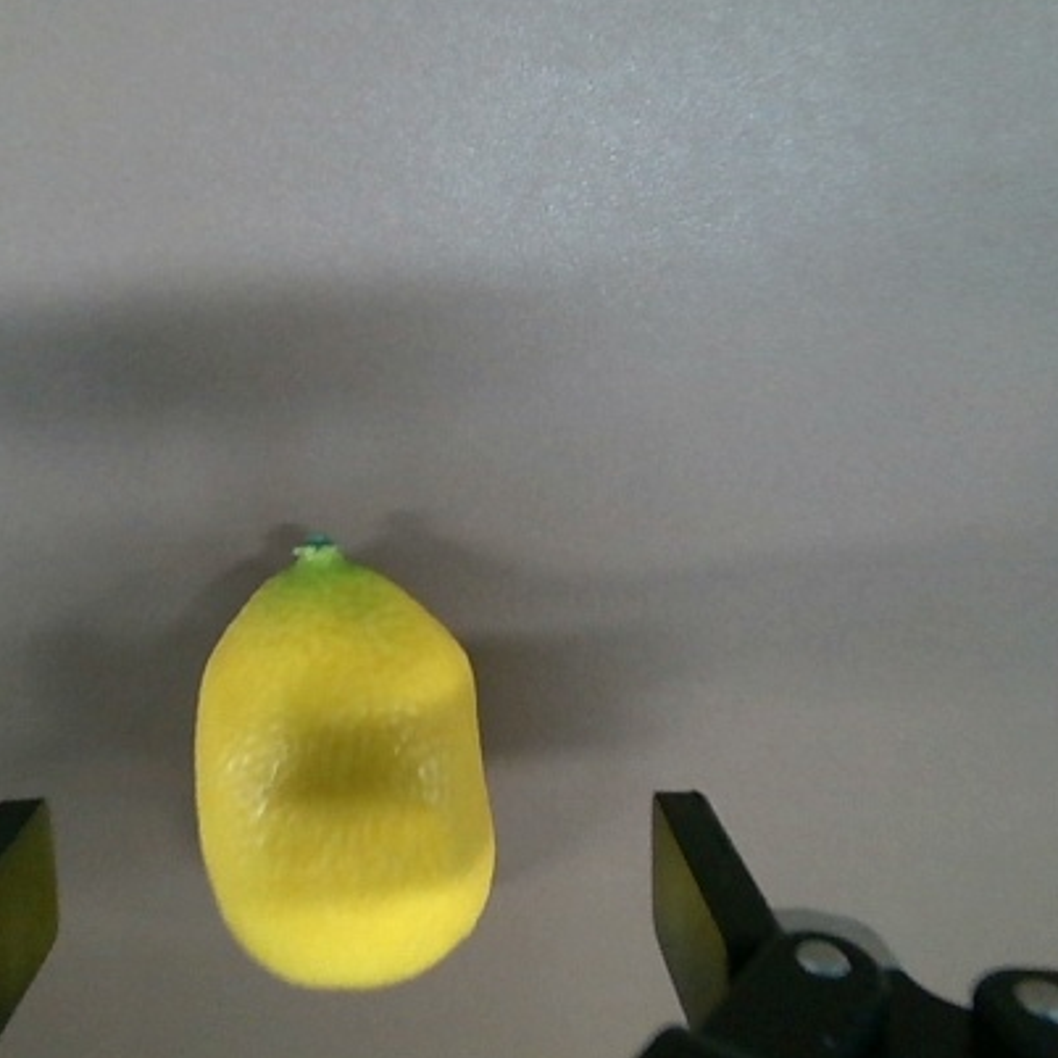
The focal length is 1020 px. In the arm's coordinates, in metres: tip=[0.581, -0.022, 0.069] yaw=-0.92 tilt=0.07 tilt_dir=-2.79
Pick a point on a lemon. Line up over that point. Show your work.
Lemon: pixel (346, 769)
Going straight down, the gripper lands at: (364, 745)
Gap right in the image ≈ -0.004 m
Gap up in the image ≈ -0.005 m
Image right, in the arm's axes = (cos(yaw), sin(yaw)) = (cos(-0.92), sin(-0.92)) = (0.606, -0.796)
Image up, in the arm's axes = (-sin(yaw), cos(yaw)) = (0.796, 0.606)
Move = gap right * image right + gap up * image up = -0.004 * (0.606, -0.796) + (-0.005) * (0.796, 0.606) = (-0.006, 0.000) m
Goal = tip + move = (0.581, -0.022) + (-0.006, 0.000) = (0.575, -0.022) m
Length of the move = sqrt((-0.006)^2 + 0.000^2) = 0.006 m
Lined up already (within 0.02 m)? 0.006 < 0.02, so yes
